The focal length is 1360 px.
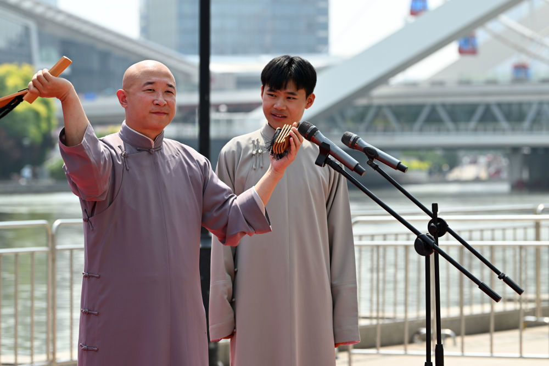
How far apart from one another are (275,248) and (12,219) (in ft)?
147

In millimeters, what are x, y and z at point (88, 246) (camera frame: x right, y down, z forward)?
(-497, 168, 3625)

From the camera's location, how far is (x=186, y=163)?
3895 millimetres

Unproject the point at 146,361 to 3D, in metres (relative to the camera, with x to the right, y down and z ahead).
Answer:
(-0.33, 0.47, 3.54)

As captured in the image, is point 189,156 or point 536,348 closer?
point 189,156

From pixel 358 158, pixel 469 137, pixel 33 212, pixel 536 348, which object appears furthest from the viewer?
pixel 469 137

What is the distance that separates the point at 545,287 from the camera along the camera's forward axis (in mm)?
17594

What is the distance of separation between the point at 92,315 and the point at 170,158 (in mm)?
528

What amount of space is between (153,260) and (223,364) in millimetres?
5320

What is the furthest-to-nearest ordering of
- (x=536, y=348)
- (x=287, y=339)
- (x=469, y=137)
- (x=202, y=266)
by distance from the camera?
(x=469, y=137) → (x=536, y=348) → (x=202, y=266) → (x=287, y=339)

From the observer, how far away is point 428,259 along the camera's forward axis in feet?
13.9

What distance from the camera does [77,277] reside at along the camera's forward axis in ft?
63.6

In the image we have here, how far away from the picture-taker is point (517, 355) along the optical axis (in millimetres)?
8484

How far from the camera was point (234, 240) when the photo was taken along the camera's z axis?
3.82m

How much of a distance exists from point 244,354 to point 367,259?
74.0 ft

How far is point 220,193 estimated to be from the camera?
12.8ft

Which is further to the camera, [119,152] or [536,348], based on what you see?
[536,348]

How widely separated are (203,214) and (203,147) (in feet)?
12.6

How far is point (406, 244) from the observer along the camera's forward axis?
28.8 ft

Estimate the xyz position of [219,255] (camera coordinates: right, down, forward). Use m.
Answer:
(-0.19, 0.25, 4.70)

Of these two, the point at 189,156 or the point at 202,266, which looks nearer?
the point at 189,156

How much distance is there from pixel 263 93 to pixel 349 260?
0.67 metres

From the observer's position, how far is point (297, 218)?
4703 millimetres
